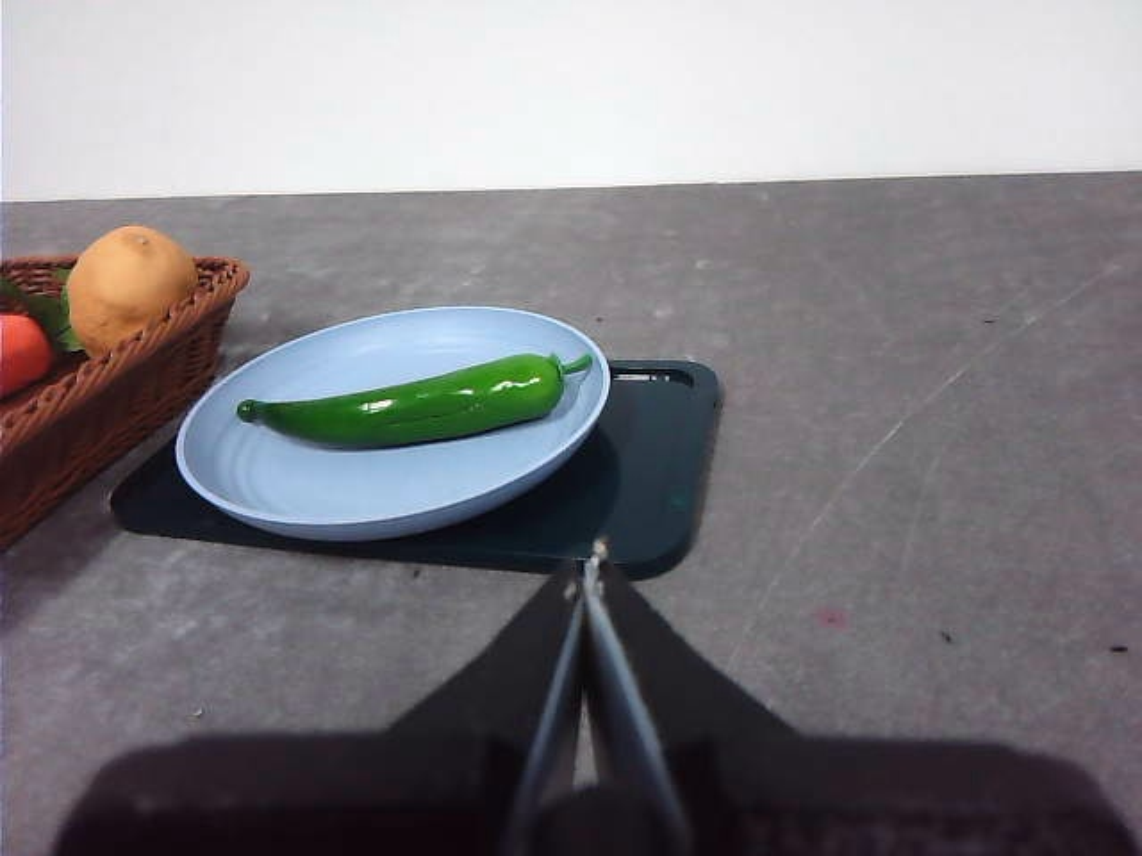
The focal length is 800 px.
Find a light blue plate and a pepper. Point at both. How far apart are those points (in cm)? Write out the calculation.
Light blue plate: at (306, 491), depth ≈ 36.1 cm
Pepper: at (414, 402), depth ≈ 37.1 cm
Gap in the image plane ≈ 6.1 cm
Depth gap = 37.1 - 36.1 = 1.0 cm
Straight-line distance = √(gap in the image plane² + depth gap²) = √(6.1² + 1.0²) = 6.2 cm
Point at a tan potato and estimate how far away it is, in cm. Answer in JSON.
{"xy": [125, 284], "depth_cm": 40.3}
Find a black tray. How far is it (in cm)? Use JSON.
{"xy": [661, 484], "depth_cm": 35.0}
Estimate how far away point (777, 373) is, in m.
0.429
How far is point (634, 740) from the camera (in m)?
0.087
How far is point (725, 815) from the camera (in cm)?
5.4
